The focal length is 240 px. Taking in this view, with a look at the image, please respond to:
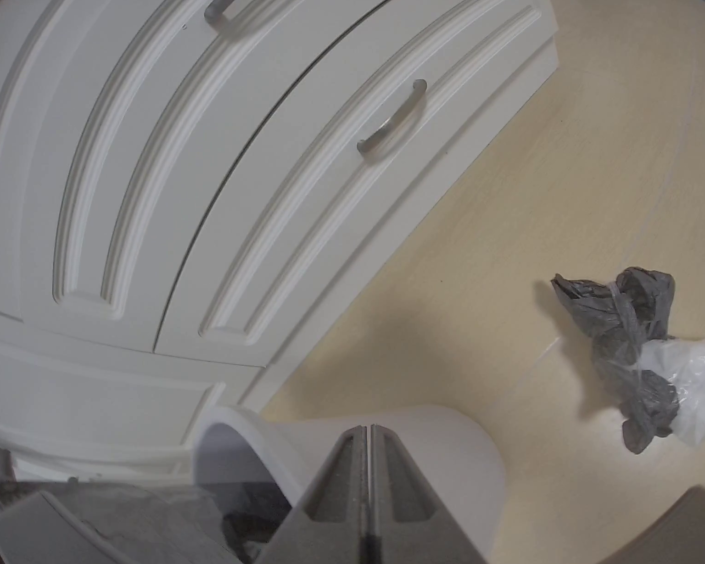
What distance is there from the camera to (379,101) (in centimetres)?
21.5

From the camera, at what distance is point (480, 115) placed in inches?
11.04

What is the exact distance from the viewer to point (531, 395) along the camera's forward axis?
19.8 cm

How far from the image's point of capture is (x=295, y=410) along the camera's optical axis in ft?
1.365

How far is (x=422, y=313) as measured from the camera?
1.046 feet

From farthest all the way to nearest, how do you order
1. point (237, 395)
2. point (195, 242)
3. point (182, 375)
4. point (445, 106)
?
point (237, 395) > point (182, 375) > point (445, 106) > point (195, 242)

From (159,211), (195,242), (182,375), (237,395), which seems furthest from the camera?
(237,395)

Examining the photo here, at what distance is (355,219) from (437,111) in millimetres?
169

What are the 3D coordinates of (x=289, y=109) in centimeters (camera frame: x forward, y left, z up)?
(18.6, 5.7, 15.4)

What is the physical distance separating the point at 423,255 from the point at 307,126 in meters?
0.232

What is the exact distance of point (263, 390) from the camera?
0.437m

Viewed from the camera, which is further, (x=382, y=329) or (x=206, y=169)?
(x=382, y=329)

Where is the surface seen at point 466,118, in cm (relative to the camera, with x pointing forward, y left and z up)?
(26.9, -14.9, 22.5)

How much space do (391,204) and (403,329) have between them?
0.172 meters

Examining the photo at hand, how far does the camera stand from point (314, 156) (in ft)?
0.740

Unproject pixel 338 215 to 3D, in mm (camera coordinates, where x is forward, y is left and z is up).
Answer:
(282, 17, 79)

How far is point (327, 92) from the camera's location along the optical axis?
7.46 inches

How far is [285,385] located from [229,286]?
11.09 inches

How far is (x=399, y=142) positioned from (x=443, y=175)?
4.14 inches

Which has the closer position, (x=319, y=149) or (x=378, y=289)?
(x=319, y=149)

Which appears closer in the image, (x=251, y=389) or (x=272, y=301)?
(x=272, y=301)

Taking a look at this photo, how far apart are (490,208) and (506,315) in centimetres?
15.4

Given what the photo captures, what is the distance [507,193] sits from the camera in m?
0.288
